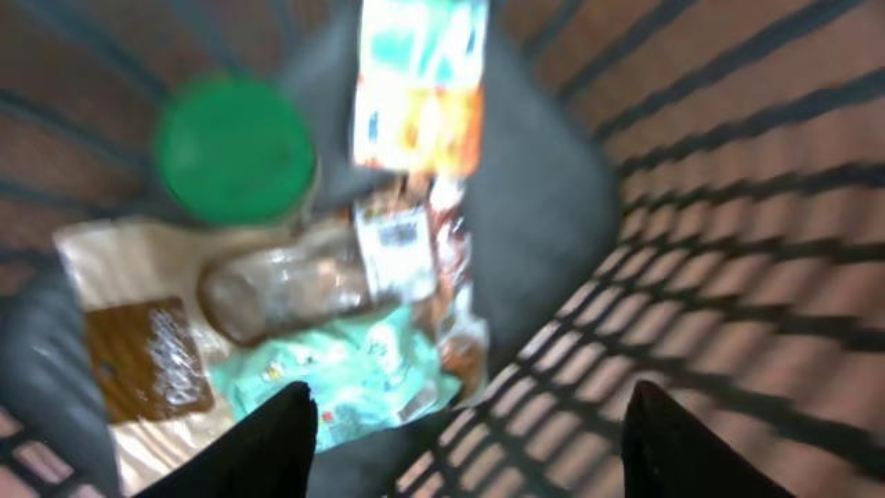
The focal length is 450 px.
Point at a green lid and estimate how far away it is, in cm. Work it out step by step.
Location: (237, 145)
Edges: (154, 150), (313, 150)
Size in pixels = 313 − 154 = 159 px
Real size ≈ 6.6 cm
Depth = focal length × real size / size in pixels = 450 × 6.6 / 159 = 18.7 cm
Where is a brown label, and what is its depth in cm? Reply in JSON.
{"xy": [138, 352], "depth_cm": 24.8}
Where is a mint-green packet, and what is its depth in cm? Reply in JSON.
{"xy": [358, 381], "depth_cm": 24.3}
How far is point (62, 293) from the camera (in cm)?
25.5
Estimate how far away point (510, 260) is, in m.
0.30
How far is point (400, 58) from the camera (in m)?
0.27
